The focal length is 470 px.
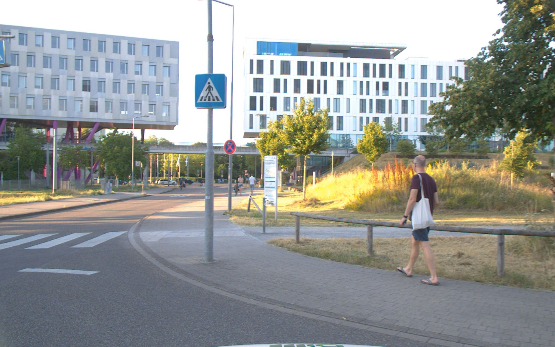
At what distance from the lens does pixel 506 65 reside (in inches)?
371

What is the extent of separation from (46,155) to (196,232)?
216 ft

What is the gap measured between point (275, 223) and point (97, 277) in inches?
308

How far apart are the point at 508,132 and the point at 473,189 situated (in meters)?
12.5

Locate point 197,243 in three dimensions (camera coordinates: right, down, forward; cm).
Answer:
(-204, 166, 1128)

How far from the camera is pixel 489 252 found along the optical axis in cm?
995

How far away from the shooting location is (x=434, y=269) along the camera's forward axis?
6626 millimetres

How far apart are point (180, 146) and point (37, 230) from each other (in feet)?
214

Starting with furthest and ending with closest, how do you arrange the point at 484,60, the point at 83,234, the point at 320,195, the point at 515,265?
1. the point at 320,195
2. the point at 83,234
3. the point at 484,60
4. the point at 515,265

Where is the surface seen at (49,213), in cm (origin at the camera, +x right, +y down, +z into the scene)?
(-1185, 206, 2379)

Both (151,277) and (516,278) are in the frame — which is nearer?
(516,278)

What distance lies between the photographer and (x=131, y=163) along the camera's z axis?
201 feet

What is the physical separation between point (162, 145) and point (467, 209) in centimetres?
6671

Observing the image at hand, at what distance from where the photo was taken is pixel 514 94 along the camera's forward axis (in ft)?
27.3

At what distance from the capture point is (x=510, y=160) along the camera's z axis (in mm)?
29438

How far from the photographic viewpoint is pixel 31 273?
7924mm

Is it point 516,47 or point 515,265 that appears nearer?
point 515,265

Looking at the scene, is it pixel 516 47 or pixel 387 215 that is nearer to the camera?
pixel 516 47

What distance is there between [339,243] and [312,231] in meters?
2.87

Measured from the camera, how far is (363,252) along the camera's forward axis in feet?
31.1

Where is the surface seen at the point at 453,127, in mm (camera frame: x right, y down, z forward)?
(3468, -833, 9442)

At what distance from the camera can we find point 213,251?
971cm

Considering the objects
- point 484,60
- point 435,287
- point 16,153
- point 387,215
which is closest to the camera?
point 435,287
